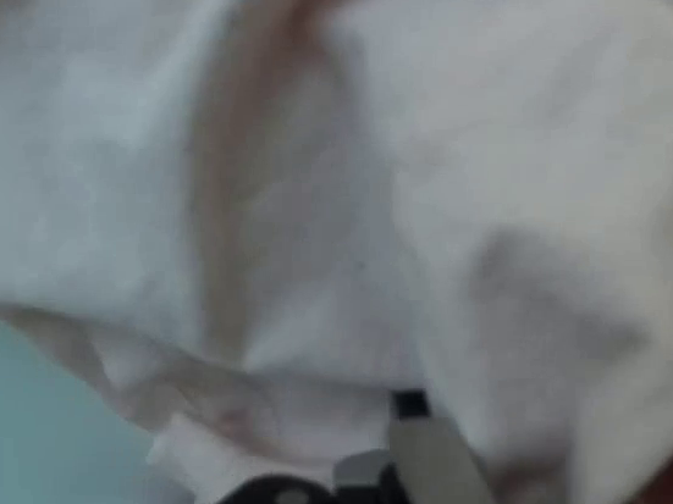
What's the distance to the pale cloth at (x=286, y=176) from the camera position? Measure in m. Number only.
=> 0.139
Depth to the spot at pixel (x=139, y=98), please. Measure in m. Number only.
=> 0.132
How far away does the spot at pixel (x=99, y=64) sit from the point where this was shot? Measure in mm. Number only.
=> 134
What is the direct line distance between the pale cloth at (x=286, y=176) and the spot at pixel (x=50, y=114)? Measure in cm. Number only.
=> 3.7
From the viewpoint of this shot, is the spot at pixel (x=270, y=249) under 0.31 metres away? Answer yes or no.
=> yes
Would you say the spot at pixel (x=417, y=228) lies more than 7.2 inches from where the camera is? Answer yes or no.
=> no
